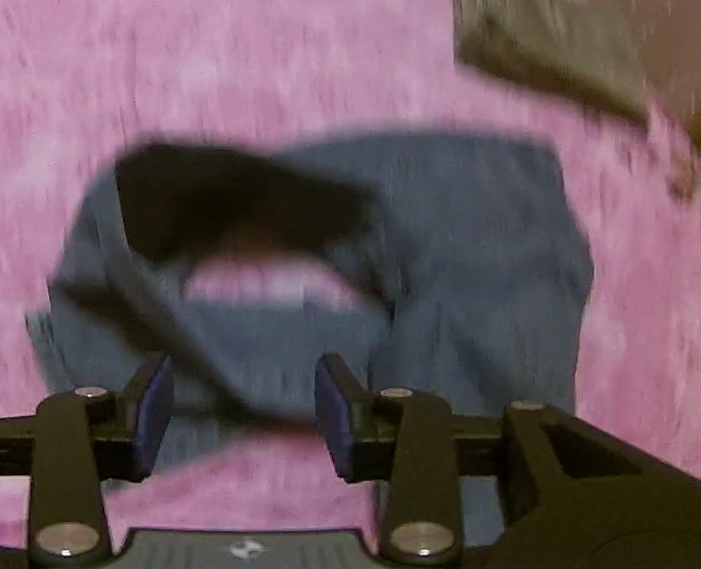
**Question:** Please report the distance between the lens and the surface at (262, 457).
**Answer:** around 43.7 centimetres

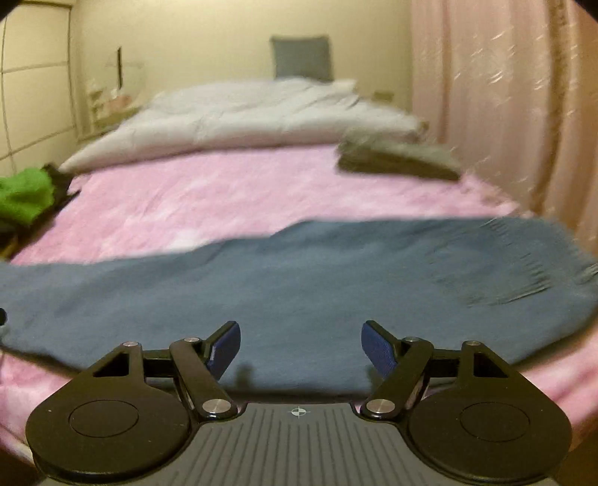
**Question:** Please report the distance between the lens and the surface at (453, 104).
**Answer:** around 125.8 centimetres

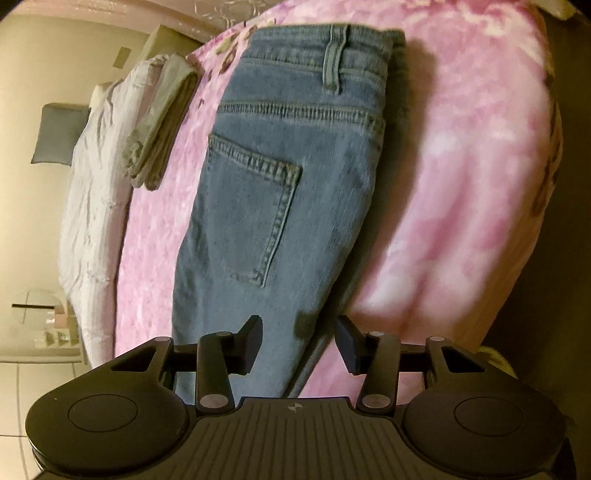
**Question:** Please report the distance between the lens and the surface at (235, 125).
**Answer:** around 22.2 centimetres

